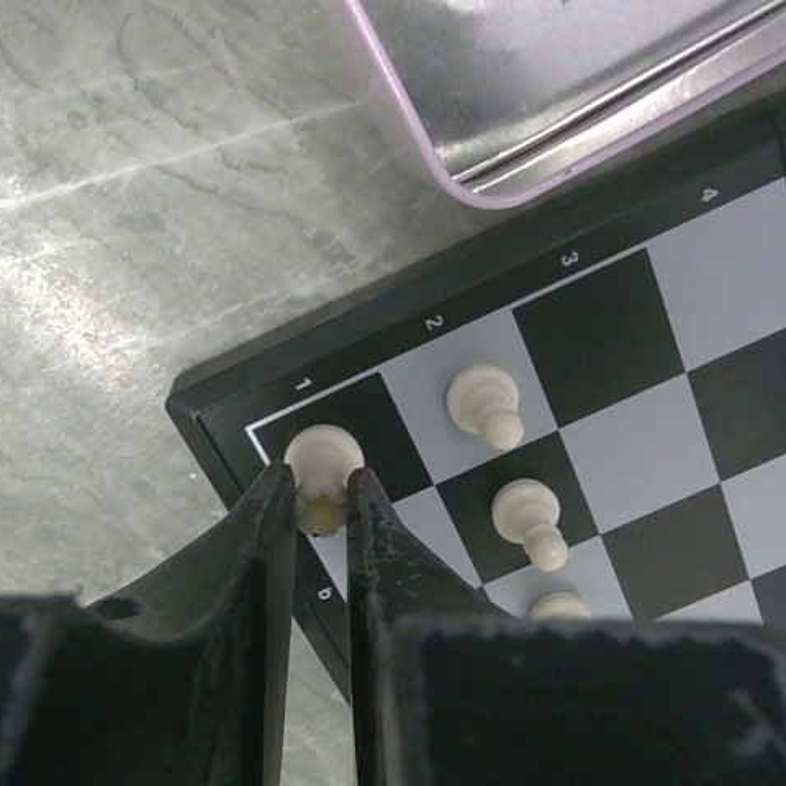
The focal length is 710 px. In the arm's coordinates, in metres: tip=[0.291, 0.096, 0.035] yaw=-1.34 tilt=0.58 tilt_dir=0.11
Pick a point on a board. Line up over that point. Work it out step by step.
Board: pixel (757, 315)
Going straight down, the gripper lands at: (319, 430)
Gap right in the image ≈ 0.097 m
Gap up in the image ≈ 0.033 m
Image right, in the arm's axes = (cos(yaw), sin(yaw)) = (cos(-1.34), sin(-1.34)) = (0.229, -0.973)
Image up, in the arm's axes = (-sin(yaw), cos(yaw)) = (0.973, 0.229)
Move = gap right * image right + gap up * image up = 0.097 * (0.229, -0.973) + 0.033 * (0.973, 0.229) = (0.054, -0.087) m
Target = tip + move = (0.291, 0.096) + (0.054, -0.087) = (0.345, 0.009) m
Length of the move = sqrt(0.054^2 + (-0.087)^2) = 0.102 m
Lined up already (within 0.02 m)? 0.102 >= 0.02, so no
